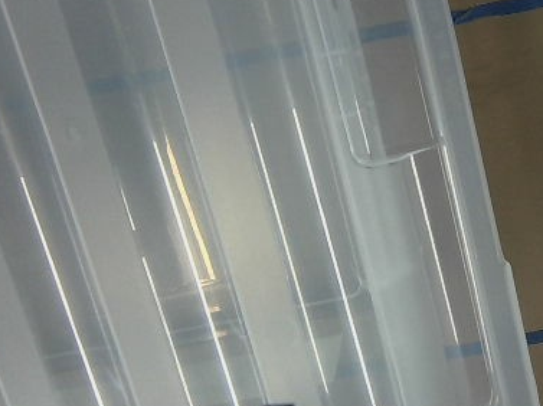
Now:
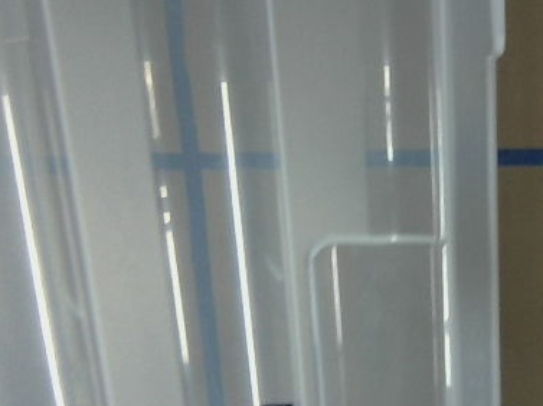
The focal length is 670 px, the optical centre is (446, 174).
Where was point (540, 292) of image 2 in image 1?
out of view
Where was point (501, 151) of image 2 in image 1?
out of view
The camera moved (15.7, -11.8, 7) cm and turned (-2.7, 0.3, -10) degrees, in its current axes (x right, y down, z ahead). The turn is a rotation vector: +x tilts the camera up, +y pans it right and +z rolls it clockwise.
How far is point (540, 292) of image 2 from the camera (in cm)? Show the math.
Match in image 1: out of view, so can't triangulate
Estimated depth ≈ 39.5 cm
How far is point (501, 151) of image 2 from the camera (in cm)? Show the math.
Match in image 1: out of view, so can't triangulate
Estimated depth ≈ 37.5 cm
